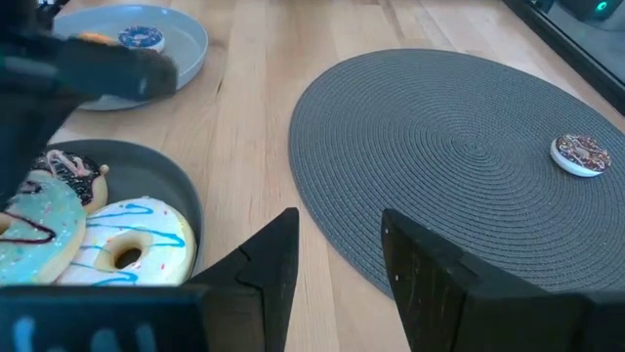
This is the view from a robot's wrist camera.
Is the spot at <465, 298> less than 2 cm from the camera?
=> no
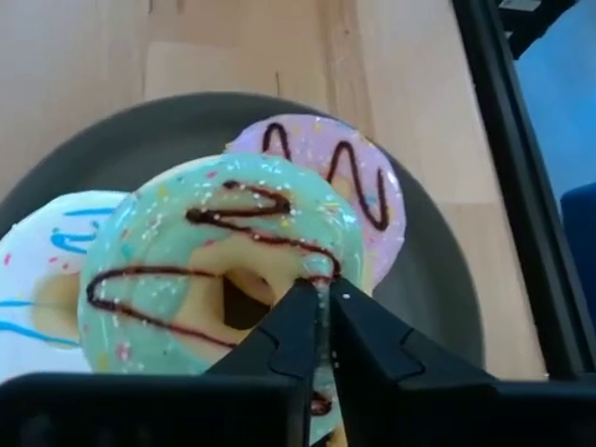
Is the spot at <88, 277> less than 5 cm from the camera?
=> no
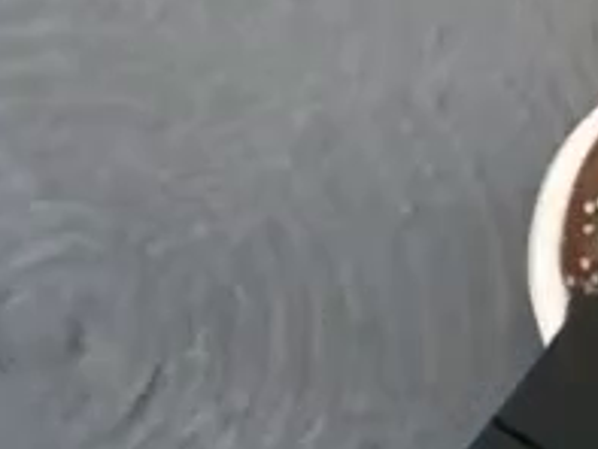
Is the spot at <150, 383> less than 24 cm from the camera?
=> yes
